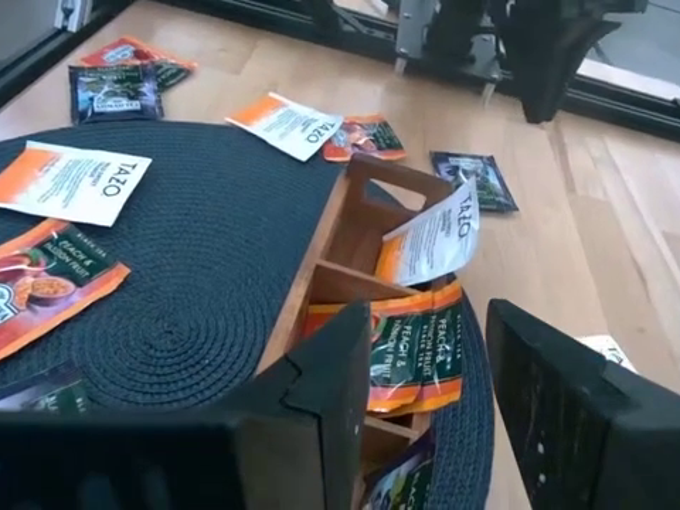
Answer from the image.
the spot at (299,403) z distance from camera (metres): 0.063
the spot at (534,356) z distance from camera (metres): 0.076
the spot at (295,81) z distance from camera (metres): 0.459
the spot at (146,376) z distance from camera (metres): 0.243
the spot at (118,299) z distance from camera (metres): 0.267
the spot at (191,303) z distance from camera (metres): 0.274
